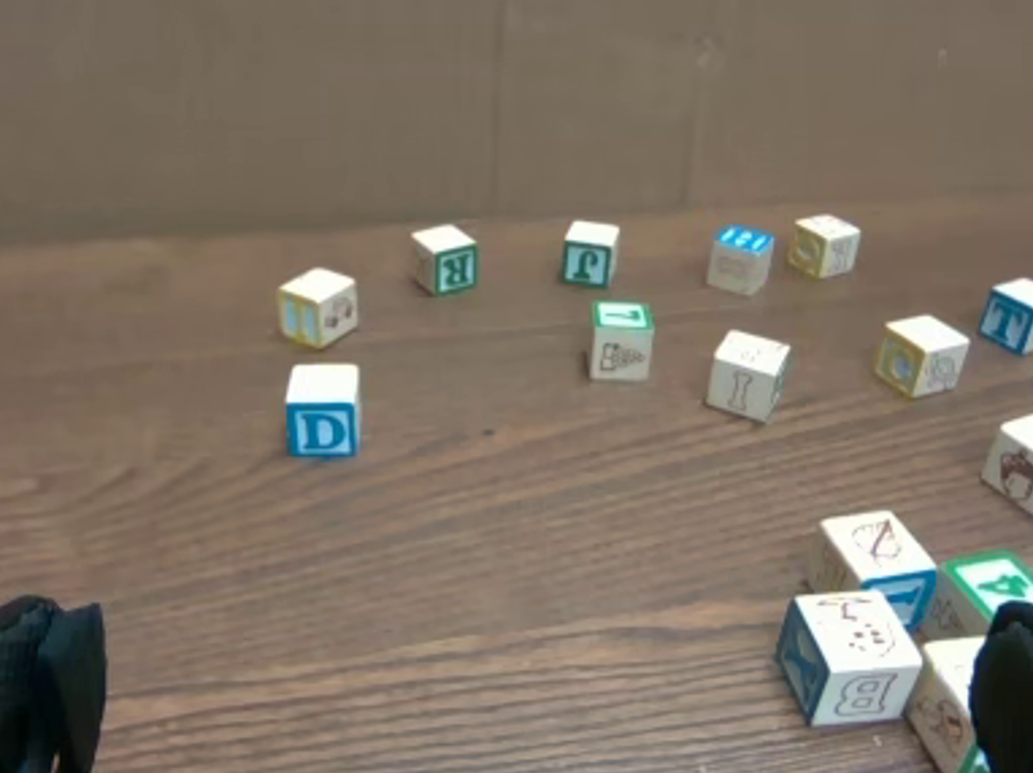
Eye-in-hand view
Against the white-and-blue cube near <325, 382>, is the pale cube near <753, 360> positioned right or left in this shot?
Right

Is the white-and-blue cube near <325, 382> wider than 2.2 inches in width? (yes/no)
No

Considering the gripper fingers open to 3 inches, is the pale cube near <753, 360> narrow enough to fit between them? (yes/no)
Yes

